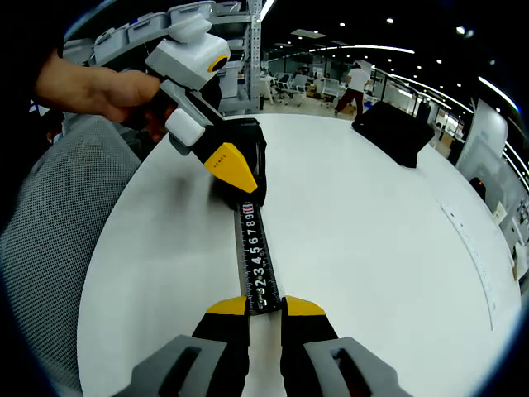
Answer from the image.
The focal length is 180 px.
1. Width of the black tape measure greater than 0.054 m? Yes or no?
No
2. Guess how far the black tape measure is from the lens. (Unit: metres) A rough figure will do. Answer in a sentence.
Relative to the camera, the black tape measure sits at a depth of 0.13 m.
